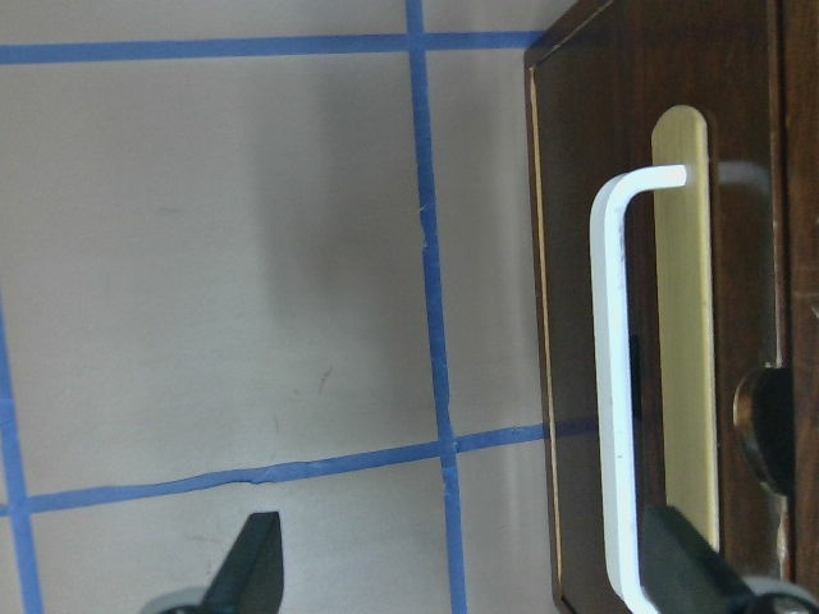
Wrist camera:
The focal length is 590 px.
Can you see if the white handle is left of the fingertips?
No.
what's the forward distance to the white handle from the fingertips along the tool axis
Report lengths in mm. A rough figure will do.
55 mm.
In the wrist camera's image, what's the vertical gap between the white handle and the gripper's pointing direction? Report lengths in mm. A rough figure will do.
80 mm up.
